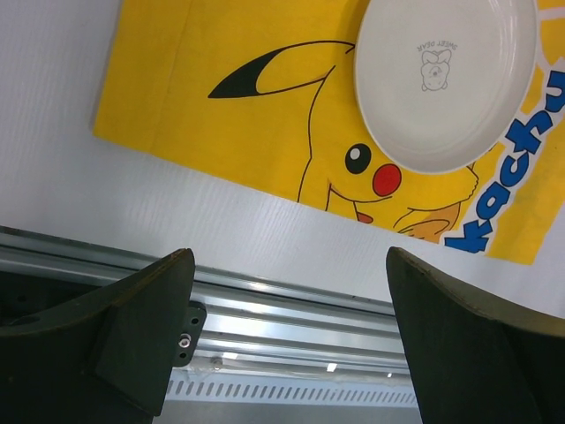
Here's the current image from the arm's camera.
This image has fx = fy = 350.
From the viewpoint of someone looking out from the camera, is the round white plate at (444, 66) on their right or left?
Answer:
right
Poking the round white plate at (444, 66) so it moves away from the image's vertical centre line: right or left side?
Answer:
left
